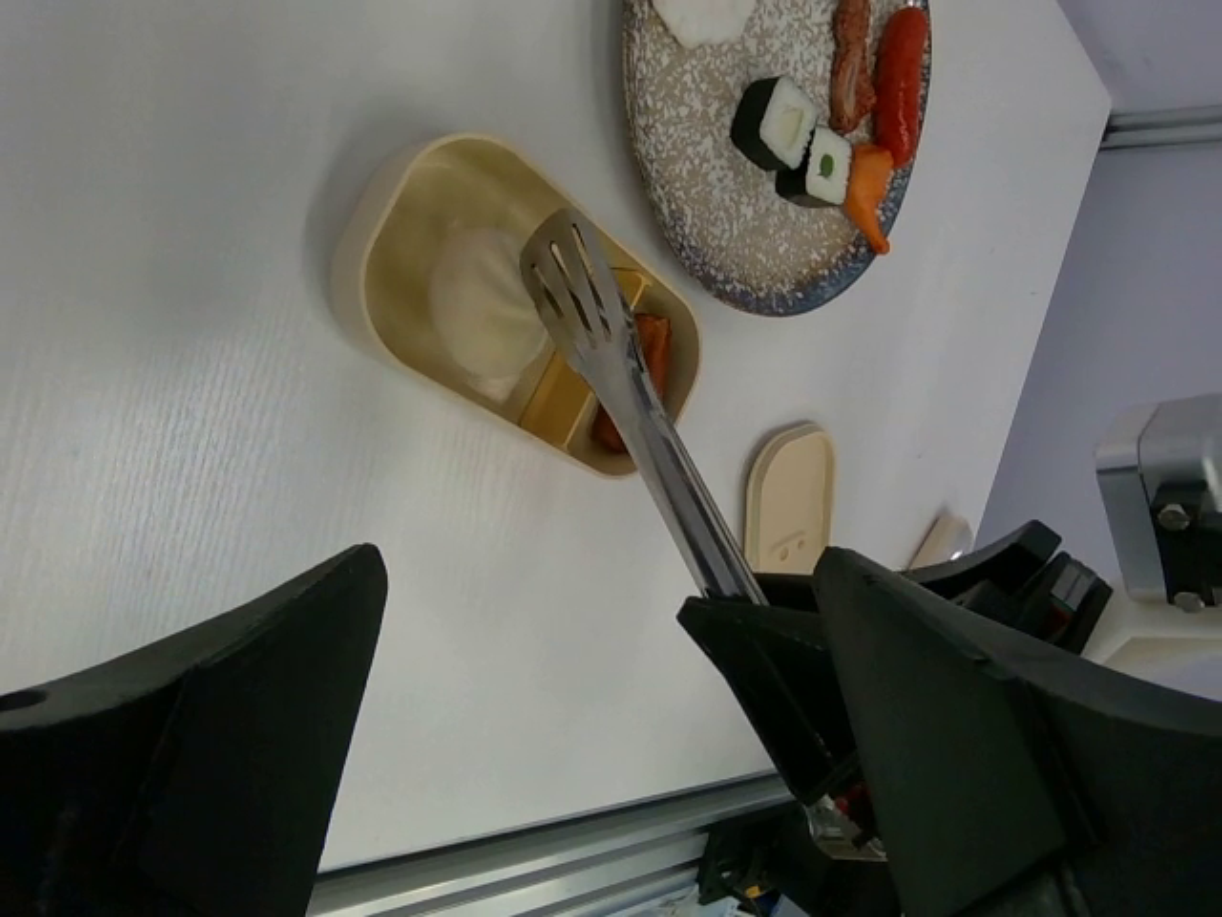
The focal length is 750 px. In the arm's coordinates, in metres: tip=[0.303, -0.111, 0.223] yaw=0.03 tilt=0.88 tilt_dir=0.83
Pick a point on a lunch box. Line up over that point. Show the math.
Lunch box: at (388, 203)
Spot straight below the gripper: (276, 399)
Offset right in the picture ≈ 0.035 m
Offset up in the picture ≈ 0.076 m
Picture right, in the arm's axes = (cos(yaw), sin(yaw)) = (cos(0.03), sin(0.03)) = (1.000, 0.030)
Picture up, in the arm's axes = (-sin(yaw), cos(yaw)) = (-0.030, 1.000)
Move = offset right × picture right + offset up × picture up = 0.035 × (1.000, 0.030) + 0.076 × (-0.030, 1.000) = (0.033, 0.077) m
Goal = tip + move = (0.303, -0.111) + (0.033, 0.077) = (0.336, -0.034) m
Distance to move = √(0.033² + 0.077²) = 0.084 m
Already lined up (within 0.02 m)? 0.084 ≥ 0.02, so no
